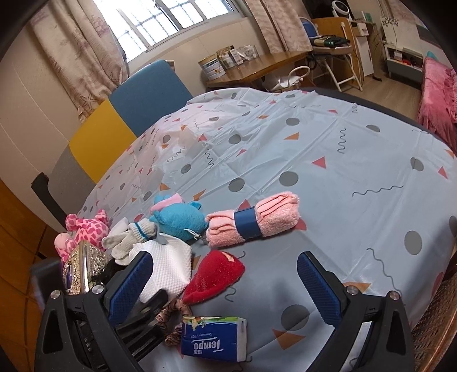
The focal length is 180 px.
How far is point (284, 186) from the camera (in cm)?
25.8
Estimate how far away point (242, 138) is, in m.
0.38
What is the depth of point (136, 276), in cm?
8.3
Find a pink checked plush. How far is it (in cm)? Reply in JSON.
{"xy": [92, 230], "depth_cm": 35.7}
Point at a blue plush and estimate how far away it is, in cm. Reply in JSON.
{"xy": [176, 217], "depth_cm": 24.3}
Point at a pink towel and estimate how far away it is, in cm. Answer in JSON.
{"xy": [276, 213], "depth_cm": 19.0}
